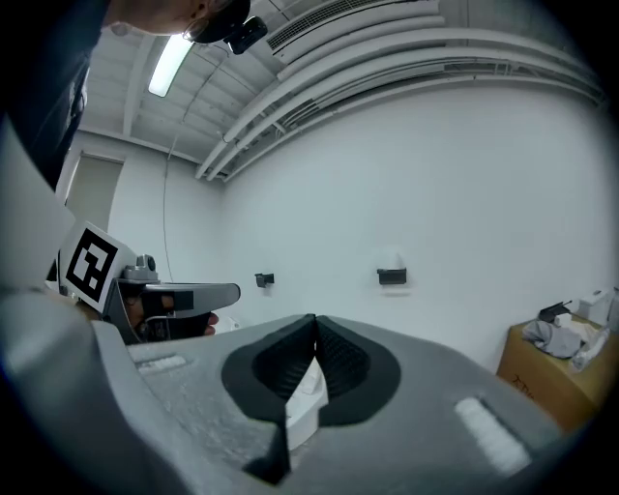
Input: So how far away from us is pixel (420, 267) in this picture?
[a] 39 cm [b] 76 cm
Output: b
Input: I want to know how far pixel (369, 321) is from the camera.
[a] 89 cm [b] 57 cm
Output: a
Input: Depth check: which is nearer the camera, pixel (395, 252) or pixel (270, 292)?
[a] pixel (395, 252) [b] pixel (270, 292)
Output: a
